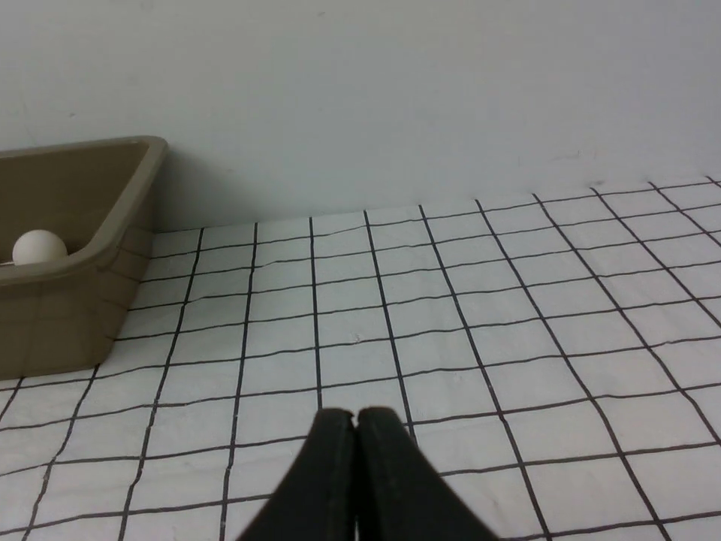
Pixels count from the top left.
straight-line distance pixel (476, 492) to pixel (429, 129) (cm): 34
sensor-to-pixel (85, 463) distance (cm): 36
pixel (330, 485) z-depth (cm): 9
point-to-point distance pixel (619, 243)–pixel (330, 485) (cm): 47
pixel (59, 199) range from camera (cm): 56
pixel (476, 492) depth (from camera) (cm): 32
